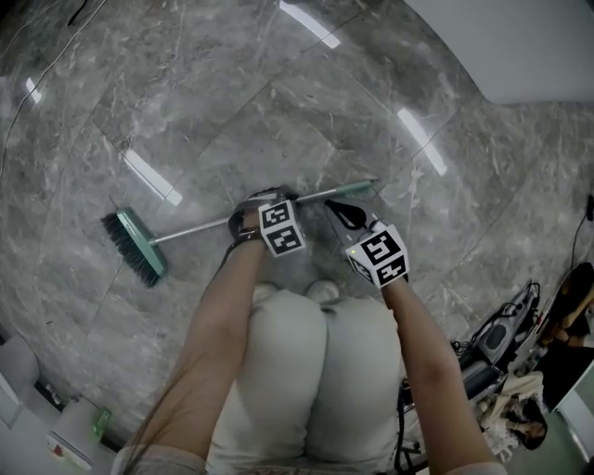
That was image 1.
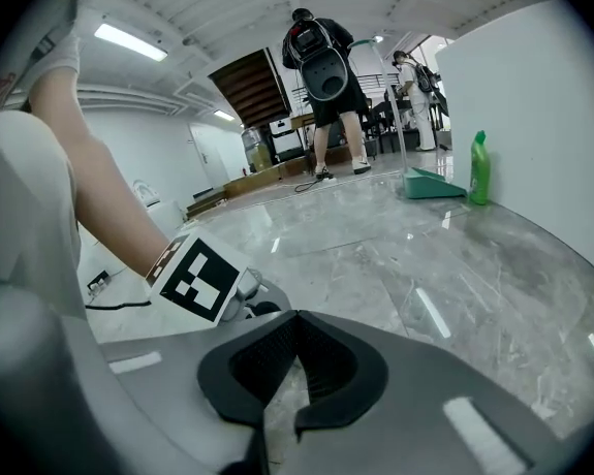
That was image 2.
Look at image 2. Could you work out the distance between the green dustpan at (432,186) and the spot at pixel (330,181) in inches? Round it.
32in
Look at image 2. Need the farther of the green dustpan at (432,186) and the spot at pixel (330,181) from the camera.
the spot at pixel (330,181)
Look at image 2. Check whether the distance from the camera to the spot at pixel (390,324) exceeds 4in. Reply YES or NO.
YES
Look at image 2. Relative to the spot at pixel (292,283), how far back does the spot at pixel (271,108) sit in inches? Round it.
124in
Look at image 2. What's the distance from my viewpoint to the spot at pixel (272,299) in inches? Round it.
8in
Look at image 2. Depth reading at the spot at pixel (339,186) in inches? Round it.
38in
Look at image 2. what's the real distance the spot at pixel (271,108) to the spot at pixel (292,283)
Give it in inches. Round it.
189in
